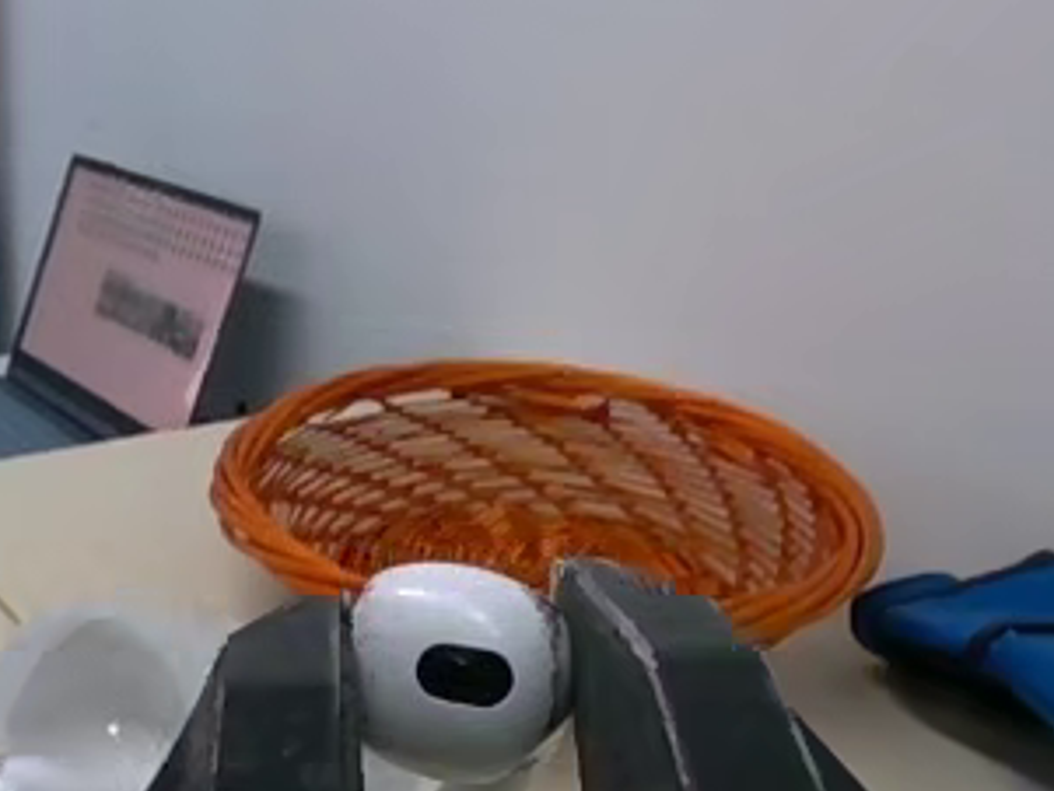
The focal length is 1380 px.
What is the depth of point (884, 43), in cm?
61.8
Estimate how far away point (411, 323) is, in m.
0.92
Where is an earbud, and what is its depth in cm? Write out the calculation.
Pixel: (460, 649)
Edges: (450, 564), (476, 783)
Apparent span = √((476 - 450)² + (783 - 564)²) = 221 px
Physical span ≈ 1.6 cm
Depth = focal length · physical span / apparent span = 1380 · 1.6 / 221 = 10.0 cm
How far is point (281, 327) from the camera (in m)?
1.05
